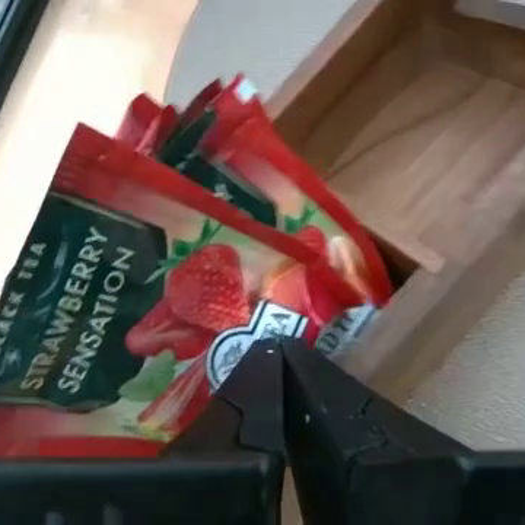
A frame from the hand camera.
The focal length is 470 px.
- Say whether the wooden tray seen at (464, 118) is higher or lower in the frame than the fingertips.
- Higher.
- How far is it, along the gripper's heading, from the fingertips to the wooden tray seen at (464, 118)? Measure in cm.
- About 7.4 cm.
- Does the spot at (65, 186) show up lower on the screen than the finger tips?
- No.
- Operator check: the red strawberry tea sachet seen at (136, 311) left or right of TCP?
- Left.
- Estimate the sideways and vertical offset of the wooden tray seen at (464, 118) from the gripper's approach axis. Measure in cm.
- 7.1 cm to the right, 4.8 cm up.
